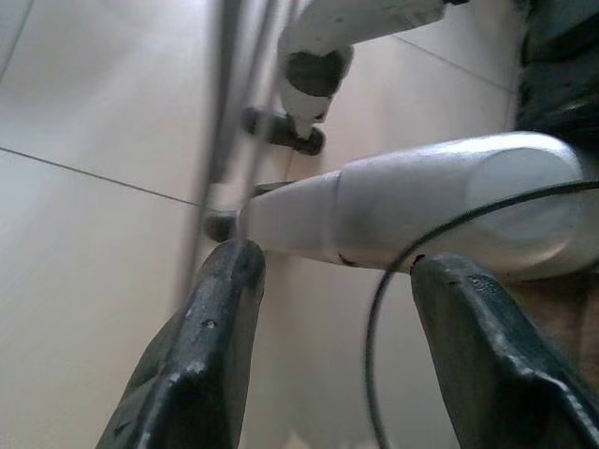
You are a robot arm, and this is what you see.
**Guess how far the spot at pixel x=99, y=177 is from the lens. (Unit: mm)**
742 mm

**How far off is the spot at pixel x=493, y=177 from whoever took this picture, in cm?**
20.5 cm

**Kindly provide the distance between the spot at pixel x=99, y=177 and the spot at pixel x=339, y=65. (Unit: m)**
0.520 m

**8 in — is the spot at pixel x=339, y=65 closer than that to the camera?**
no

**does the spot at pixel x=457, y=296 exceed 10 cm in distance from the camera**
no

